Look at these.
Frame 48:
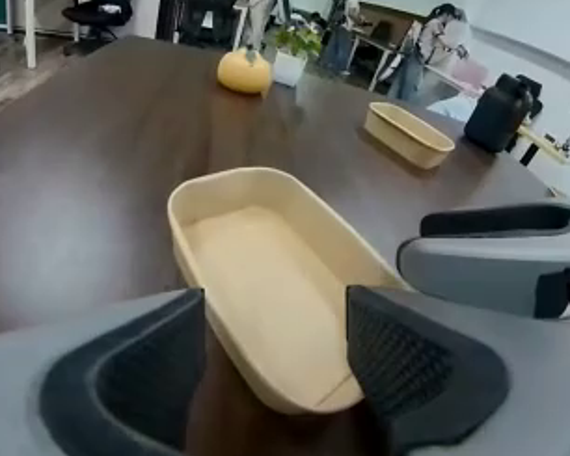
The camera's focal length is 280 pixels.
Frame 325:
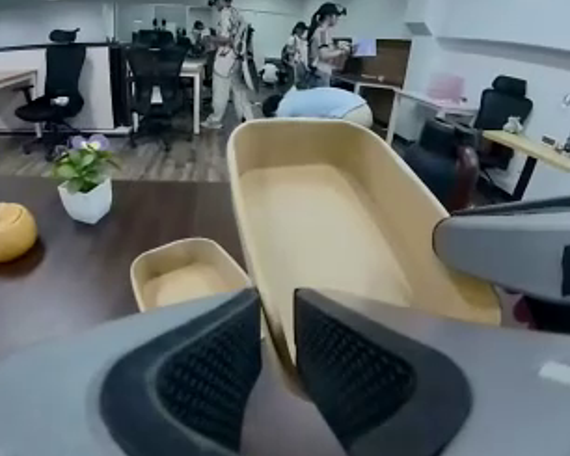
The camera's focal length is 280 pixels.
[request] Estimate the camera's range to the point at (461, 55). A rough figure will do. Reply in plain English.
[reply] 238 cm from the camera.
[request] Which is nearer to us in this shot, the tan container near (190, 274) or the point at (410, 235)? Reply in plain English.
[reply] The point at (410, 235) sits closer.
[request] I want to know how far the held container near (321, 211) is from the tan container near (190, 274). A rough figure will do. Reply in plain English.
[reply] It's about 25 cm.
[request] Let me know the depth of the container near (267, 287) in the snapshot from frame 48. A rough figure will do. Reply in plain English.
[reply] 21 cm from the camera.
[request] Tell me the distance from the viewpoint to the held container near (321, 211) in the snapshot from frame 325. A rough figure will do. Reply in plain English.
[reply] The depth is 17 cm.
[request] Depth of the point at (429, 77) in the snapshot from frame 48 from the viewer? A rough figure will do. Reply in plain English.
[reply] I'd estimate 320 cm.
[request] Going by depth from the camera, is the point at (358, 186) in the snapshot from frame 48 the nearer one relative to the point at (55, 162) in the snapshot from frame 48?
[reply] No
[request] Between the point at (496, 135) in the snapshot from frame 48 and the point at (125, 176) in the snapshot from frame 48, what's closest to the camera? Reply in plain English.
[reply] the point at (125, 176) in the snapshot from frame 48
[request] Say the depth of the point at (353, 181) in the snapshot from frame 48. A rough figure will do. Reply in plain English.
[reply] The depth is 35 cm.
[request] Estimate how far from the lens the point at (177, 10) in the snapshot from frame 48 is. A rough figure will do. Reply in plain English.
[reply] 213 cm, roughly.
